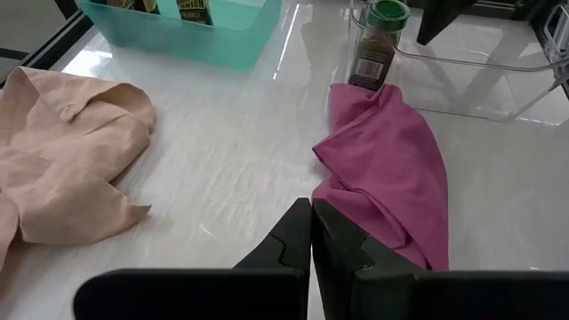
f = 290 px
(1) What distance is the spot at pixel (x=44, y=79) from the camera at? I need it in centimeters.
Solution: 33.4 cm.
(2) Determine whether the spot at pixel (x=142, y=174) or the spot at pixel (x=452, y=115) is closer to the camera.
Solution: The spot at pixel (x=142, y=174).
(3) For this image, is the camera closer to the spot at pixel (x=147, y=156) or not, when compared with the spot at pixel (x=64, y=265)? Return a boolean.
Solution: False
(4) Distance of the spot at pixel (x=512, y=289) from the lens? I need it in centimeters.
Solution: 3.5 cm.
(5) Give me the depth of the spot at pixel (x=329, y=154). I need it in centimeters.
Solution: 31.1 cm.
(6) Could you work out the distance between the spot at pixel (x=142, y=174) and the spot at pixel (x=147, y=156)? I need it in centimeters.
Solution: 2.5 cm.
